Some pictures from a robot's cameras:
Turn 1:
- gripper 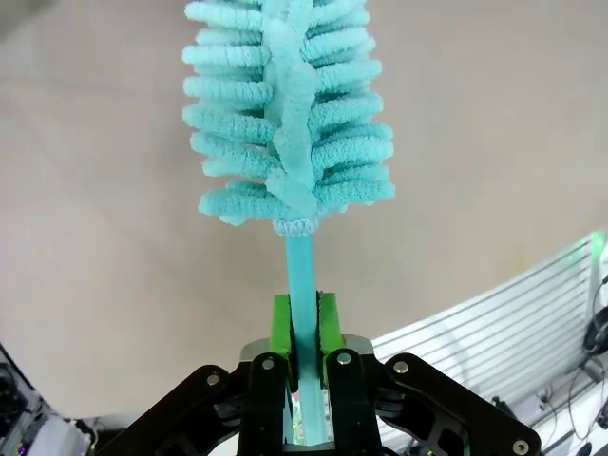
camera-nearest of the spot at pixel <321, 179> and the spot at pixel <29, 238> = The spot at pixel <321, 179>
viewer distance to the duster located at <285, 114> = 3.6 inches
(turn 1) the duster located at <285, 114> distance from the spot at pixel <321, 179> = 0.9 inches
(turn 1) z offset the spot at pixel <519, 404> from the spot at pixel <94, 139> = 15.4 inches
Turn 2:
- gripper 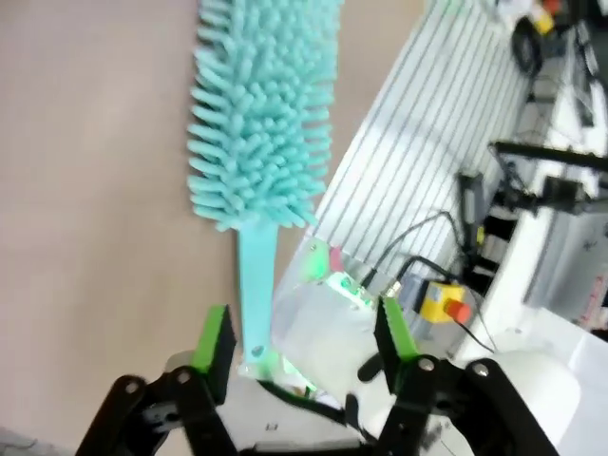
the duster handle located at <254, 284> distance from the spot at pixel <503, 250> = 24.7 inches
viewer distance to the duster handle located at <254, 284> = 12.0 inches
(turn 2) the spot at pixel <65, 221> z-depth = 8.3 inches
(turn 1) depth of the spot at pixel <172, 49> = 8.4 inches
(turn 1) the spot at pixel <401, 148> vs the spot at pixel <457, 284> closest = The spot at pixel <401, 148>
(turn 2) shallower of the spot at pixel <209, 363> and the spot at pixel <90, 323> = The spot at pixel <209, 363>
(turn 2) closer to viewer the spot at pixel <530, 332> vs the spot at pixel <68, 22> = The spot at pixel <68, 22>
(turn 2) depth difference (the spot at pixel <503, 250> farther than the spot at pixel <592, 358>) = 8.8 inches
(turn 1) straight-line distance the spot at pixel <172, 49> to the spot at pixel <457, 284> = 13.0 inches
